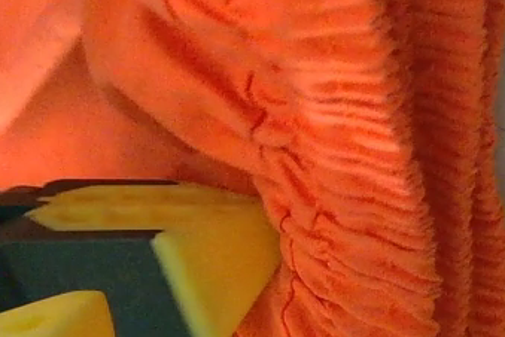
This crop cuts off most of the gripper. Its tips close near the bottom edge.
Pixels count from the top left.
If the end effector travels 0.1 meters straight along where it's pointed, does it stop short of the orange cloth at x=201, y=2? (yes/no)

No

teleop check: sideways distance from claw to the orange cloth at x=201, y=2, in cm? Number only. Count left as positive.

+2.5

